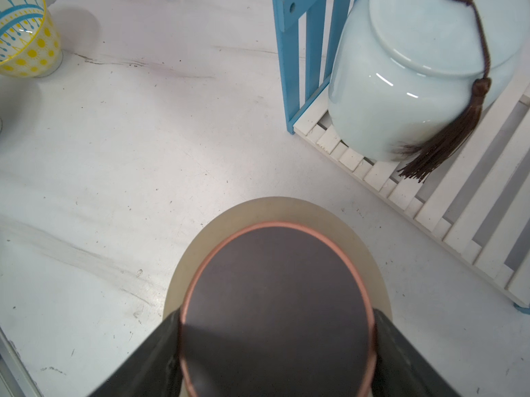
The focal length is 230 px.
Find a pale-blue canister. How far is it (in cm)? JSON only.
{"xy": [400, 77], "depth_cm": 14.9}
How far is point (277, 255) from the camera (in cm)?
8.9
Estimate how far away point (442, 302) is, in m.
0.222
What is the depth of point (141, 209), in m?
0.266
